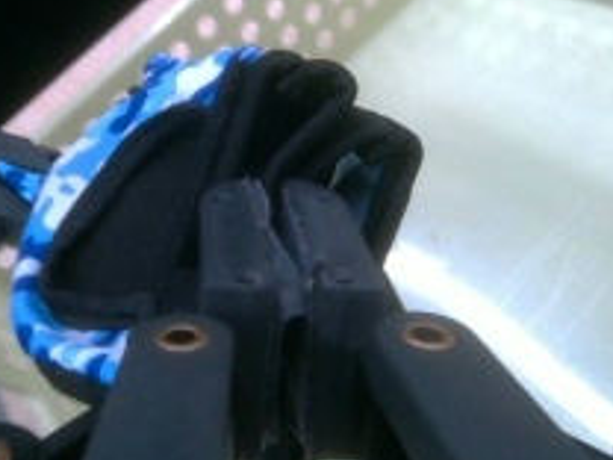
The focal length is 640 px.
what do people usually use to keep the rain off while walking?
an umbrella
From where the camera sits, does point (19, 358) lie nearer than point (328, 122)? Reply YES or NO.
NO
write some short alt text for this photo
black gripper jaws at a blue camo and black fabric item, seen from above.
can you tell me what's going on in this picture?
a black gripper is up against a soft black item with blue and white camo fabric, with a pale surface and a wall full of holes behind it.
